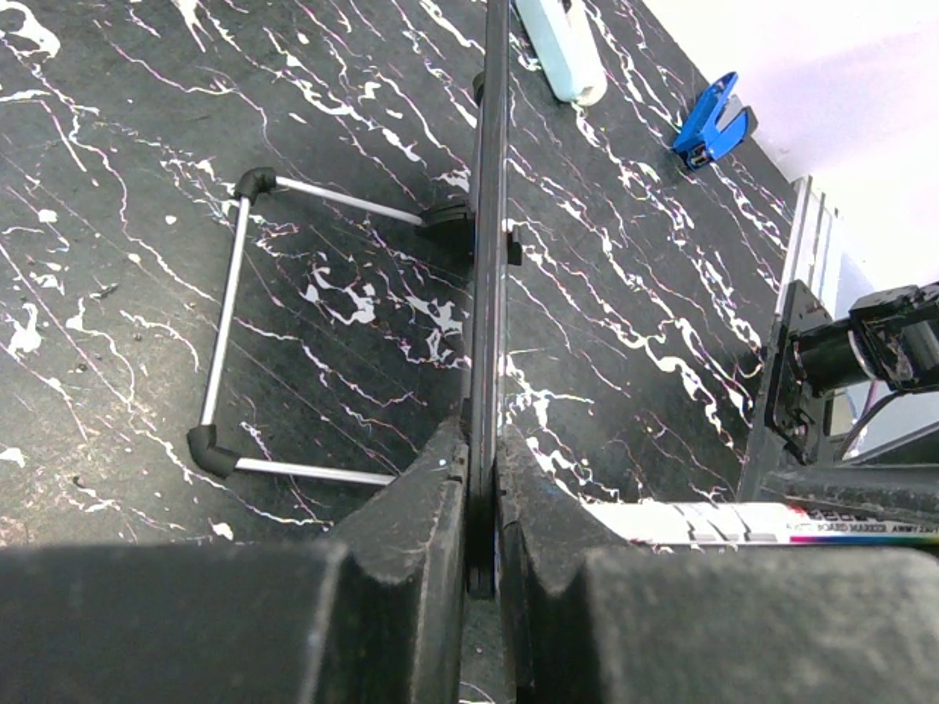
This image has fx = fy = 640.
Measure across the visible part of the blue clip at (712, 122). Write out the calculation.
True size ≈ 6.0 cm
Endpoints: (696, 103), (733, 147)
Size in pixels = √((733 - 696)² + (147 - 103)²) = 57 px
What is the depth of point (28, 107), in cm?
27.5
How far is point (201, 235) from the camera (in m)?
0.305
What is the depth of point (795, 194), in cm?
75.1
